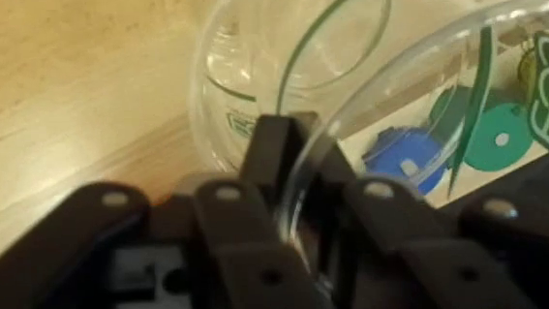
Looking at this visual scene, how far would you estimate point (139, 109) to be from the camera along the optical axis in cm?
29.9

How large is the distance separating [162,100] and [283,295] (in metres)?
0.216

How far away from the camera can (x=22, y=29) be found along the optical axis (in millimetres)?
270

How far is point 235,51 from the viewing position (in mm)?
284

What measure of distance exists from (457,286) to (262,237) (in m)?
0.030

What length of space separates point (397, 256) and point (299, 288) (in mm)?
18

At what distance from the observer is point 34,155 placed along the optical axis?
11.57 inches

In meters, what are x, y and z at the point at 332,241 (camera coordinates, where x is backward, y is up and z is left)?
(-0.135, -0.016, -0.010)

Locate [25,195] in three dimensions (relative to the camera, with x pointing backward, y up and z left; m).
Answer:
(-0.301, -0.018, 0.109)

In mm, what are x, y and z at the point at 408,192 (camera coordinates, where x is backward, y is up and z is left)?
(-132, -7, -23)

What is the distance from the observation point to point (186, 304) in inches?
4.78

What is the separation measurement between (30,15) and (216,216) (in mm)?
185

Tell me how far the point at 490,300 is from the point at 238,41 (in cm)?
20.3

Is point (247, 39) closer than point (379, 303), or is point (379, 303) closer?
point (379, 303)

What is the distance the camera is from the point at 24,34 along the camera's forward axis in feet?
0.890

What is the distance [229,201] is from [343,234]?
0.070 feet

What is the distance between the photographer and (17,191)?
0.980 ft

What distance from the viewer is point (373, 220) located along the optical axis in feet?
0.397

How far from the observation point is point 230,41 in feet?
0.936
